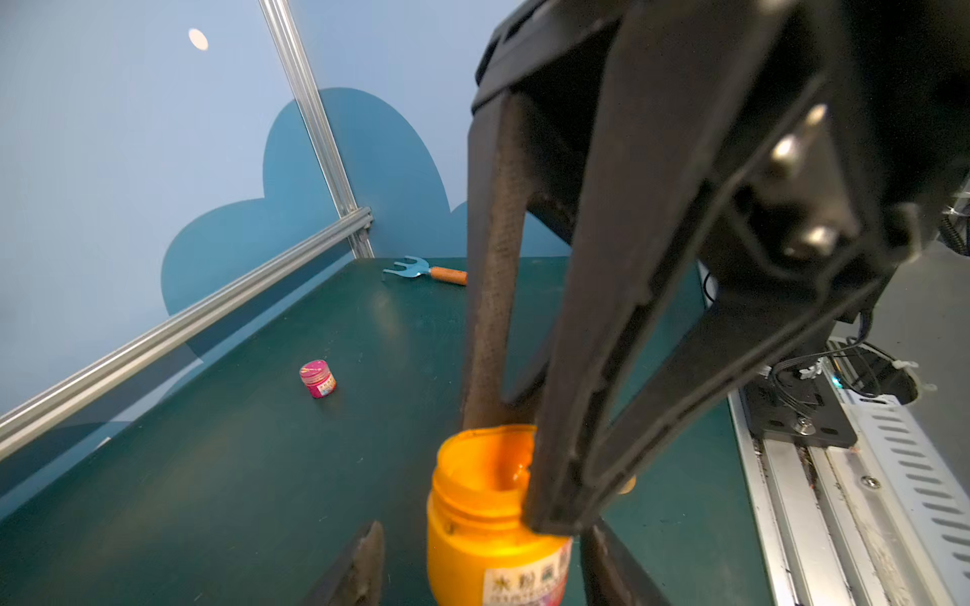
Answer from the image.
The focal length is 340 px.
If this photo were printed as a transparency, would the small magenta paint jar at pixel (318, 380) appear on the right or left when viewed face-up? left
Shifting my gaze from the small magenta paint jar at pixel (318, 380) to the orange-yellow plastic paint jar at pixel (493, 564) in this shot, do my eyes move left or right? right
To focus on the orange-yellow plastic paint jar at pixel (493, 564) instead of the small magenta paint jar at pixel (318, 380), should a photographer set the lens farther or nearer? nearer
